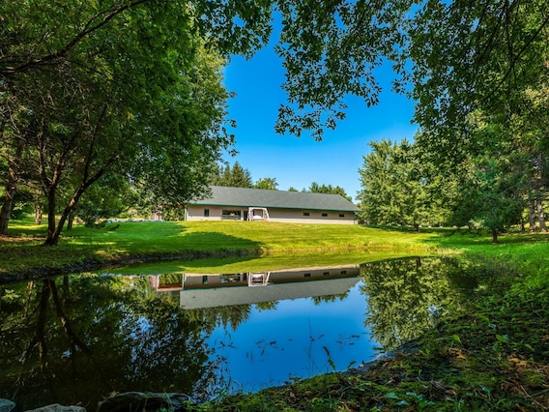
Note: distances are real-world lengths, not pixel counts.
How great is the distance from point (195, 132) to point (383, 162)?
129ft

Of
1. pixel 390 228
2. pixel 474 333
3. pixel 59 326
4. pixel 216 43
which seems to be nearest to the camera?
pixel 474 333

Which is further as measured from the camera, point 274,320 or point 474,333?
point 274,320

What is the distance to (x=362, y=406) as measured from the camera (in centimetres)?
263

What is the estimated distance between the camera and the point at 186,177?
14969 millimetres

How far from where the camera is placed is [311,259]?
1811 cm

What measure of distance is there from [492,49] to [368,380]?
6262 mm

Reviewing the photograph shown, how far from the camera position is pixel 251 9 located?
13.6ft

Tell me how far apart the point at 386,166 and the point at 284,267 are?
3252 cm

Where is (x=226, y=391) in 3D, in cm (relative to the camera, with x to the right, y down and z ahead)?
(-58, 226, 357)

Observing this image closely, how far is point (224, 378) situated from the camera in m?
4.00

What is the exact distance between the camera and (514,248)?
1516 cm

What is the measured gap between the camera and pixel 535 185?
1168 cm

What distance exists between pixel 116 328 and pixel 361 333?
482cm

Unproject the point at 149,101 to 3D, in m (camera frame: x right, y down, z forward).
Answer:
(-2.53, -2.12, 5.99)

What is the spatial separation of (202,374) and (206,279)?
296 inches

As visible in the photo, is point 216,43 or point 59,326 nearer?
point 216,43

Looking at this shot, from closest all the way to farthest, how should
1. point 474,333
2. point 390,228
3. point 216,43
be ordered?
point 474,333
point 216,43
point 390,228

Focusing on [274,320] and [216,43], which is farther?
[274,320]

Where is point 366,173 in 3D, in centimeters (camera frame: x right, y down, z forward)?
(1430, -499, 4440)

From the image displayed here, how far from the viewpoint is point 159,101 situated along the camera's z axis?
556 centimetres

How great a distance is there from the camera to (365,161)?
4465 cm

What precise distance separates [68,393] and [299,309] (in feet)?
16.6
